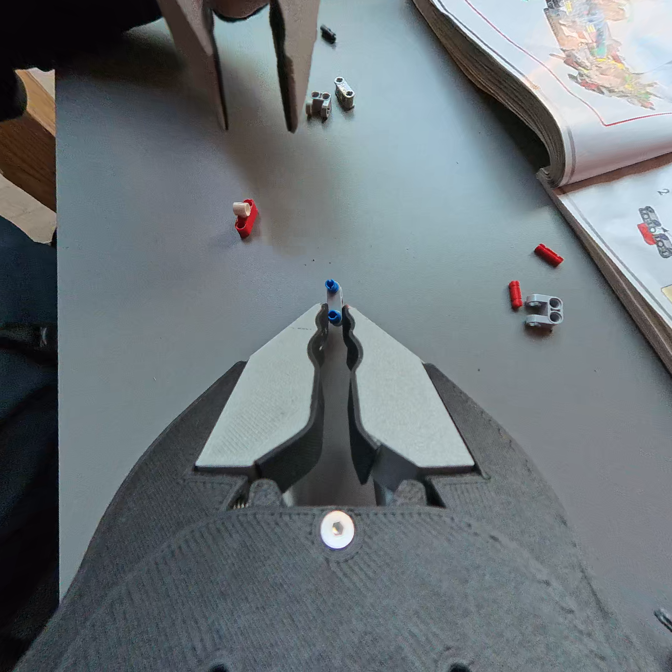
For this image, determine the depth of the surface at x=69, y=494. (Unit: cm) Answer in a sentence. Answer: The image puts the surface at x=69, y=494 at a depth of 14.3 cm.
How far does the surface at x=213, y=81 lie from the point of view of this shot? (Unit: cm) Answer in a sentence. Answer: The distance between the camera and the surface at x=213, y=81 comes out to 12.1 cm.
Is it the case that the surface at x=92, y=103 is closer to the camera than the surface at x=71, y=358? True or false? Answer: False
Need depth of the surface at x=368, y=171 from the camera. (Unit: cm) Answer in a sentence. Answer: The distance between the lens and the surface at x=368, y=171 is 19.1 cm.
